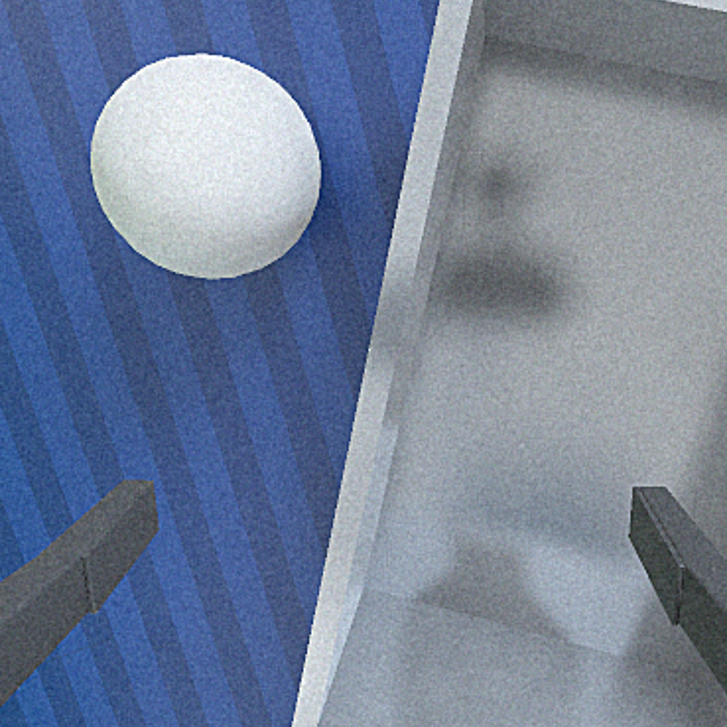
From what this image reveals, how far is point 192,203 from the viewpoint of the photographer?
6.71 inches

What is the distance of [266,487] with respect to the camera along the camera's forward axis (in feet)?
0.863

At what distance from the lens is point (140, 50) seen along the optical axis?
227 mm

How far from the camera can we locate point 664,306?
0.210m

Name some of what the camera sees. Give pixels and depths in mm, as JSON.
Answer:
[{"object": "bin", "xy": [645, 326], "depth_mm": 213}, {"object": "ball", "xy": [205, 166], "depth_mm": 167}]

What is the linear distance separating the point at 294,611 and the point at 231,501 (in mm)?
54

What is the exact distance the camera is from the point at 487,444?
0.776ft

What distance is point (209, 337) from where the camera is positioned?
9.87 inches

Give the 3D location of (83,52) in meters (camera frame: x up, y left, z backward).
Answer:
(0.112, 0.100, -0.231)

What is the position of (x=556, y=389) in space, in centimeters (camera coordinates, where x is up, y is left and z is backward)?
(-0.9, -6.9, -22.6)

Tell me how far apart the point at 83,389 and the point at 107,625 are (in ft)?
0.350

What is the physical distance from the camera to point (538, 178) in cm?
20.8

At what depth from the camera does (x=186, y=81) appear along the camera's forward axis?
0.169 meters
